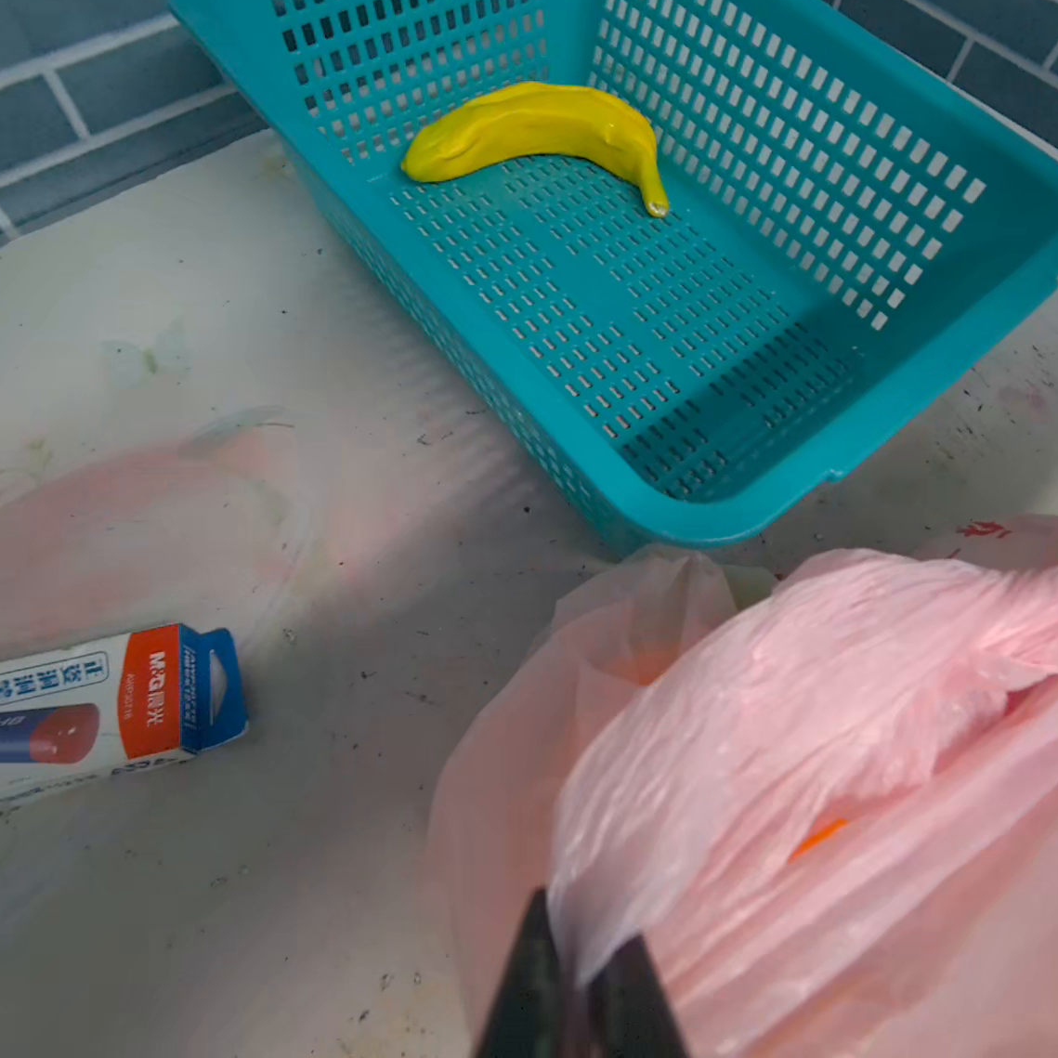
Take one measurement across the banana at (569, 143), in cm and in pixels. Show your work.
Real size ≈ 13.6 cm
Edge pixels: (432, 123), (656, 157)
Size in pixels = √((656 − 432)² + (157 − 123)²) = 227 px
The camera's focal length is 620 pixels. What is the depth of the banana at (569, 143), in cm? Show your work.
Distance from the camera = focal length × real size ÷ size in pixels = 620 × 13.6 ÷ 227 = 37.1 cm
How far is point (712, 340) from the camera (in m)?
0.35
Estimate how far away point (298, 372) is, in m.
0.33
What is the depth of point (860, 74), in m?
0.31
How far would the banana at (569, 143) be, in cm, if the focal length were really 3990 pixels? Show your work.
Distance from the camera = focal length × real size ÷ size in pixels = 3990 × 13.6 ÷ 227 = 239.0 cm
